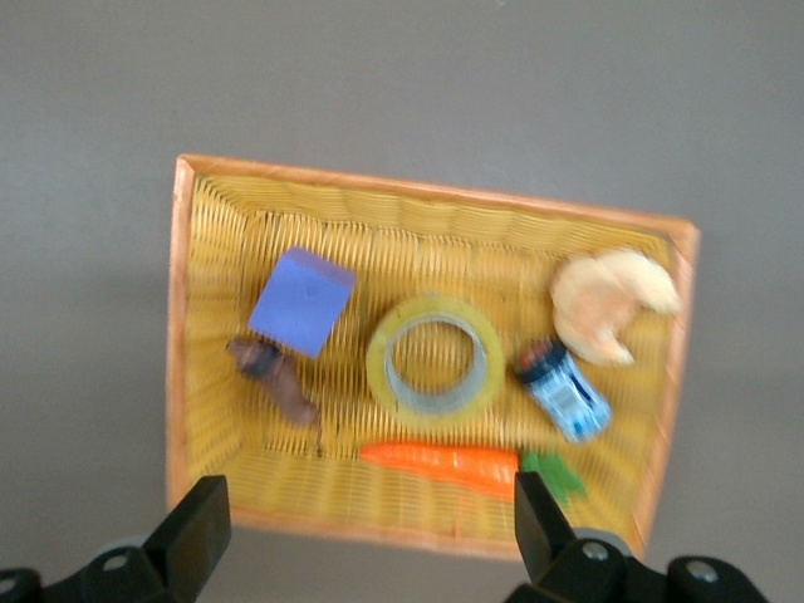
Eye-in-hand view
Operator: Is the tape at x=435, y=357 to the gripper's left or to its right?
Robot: Right
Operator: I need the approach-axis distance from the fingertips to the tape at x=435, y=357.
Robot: About 27.5 centimeters
